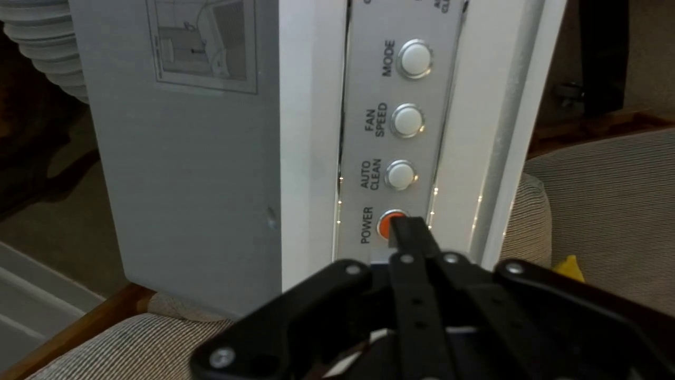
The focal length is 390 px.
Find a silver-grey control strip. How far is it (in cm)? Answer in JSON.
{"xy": [404, 30], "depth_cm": 15.4}
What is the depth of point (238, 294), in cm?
22.8
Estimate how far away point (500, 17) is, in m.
0.16
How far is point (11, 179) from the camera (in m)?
0.65
